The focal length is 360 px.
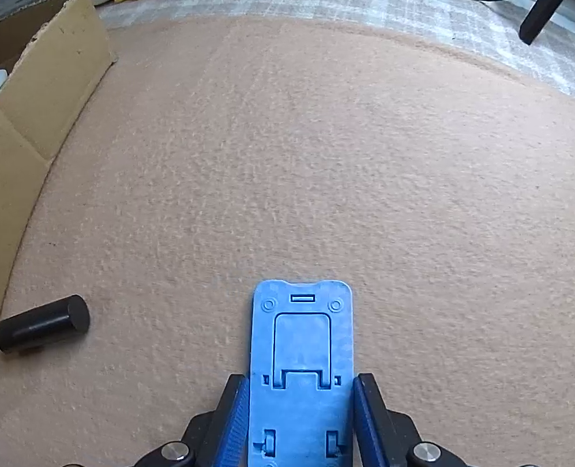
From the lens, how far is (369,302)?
0.430 ft

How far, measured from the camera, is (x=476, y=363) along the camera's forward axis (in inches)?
4.64

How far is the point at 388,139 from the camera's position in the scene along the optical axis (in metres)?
0.163

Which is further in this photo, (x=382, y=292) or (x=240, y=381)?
(x=382, y=292)

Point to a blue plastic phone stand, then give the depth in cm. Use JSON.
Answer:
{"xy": [299, 387], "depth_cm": 10.9}

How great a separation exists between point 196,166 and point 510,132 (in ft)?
0.547

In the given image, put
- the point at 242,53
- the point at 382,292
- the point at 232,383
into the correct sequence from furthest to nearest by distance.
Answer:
the point at 242,53 → the point at 382,292 → the point at 232,383

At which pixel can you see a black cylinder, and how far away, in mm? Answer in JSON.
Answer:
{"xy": [42, 323], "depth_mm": 121}

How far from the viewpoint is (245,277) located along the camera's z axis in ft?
0.454

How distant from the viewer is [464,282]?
13.2cm

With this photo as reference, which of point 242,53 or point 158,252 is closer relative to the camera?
point 158,252

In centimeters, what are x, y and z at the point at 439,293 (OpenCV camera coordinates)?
(6.0, 2.3, 13.1)

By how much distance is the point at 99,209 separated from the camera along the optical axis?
0.158m

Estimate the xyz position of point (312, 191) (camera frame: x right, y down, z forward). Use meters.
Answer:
(0.011, -0.018, 0.153)

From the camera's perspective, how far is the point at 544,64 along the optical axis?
0.199m

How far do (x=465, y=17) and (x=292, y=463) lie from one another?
1.024 feet

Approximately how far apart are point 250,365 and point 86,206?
0.114m

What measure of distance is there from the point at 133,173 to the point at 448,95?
17.2 centimetres

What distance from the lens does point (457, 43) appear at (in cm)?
20.2
